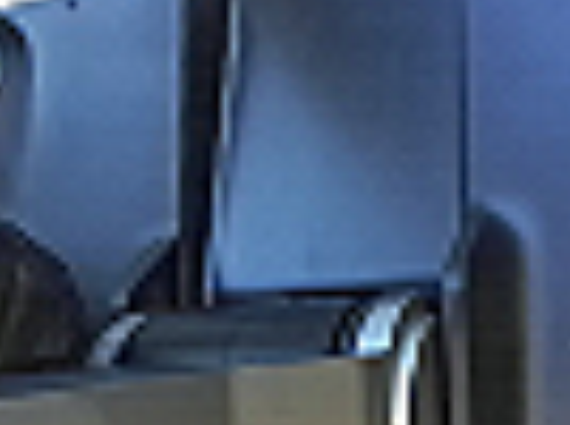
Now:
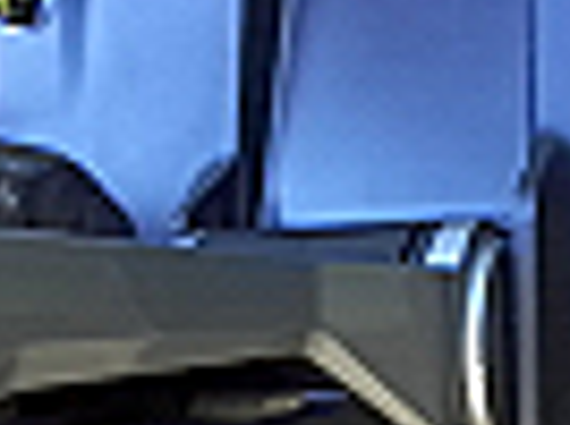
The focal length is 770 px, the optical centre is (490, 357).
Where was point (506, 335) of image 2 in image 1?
[439, 410]
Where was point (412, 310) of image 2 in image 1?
[334, 402]
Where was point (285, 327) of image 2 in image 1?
out of view
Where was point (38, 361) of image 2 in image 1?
out of view
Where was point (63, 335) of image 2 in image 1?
out of view
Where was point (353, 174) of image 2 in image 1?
[293, 244]
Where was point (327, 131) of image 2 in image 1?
[267, 203]
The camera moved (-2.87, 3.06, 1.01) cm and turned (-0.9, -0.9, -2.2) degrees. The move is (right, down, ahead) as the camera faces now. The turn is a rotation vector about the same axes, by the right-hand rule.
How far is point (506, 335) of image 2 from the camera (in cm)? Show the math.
Match in image 1: (439, 410)
Lens distortion: small
Without the rotation = (439, 410) rotated by (0.9, 0.9, 2.2) degrees = (449, 396)
Shift in y = 396 − 335 = 61 px
Pixels from centre = 396 − 357 = 39 px
Depth = (focal length × move down − pixels from centre × move ahead) ÷ shift = (770 × 3.06 − 39 × 1.01) ÷ 61 = (2356.2 − 39.39) ÷ 61 = 2316.81 ÷ 61 = 38.0 cm
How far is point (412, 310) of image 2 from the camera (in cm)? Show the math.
Match in image 1: (334, 402)
Lens distortion: small
Without the rotation = (334, 402) rotated by (0.9, 0.9, 2.2) degrees = (345, 384)
Shift in y = 384 − 310 = 74 px
Pixels from centre = 384 − 357 = 27 px
Depth = (focal length × move down − pixels from centre × move ahead) ÷ shift = (770 × 3.06 − 27 × 1.01) ÷ 74 = (2356.2 − 27.27) ÷ 74 = 2328.93 ÷ 74 = 31.5 cm
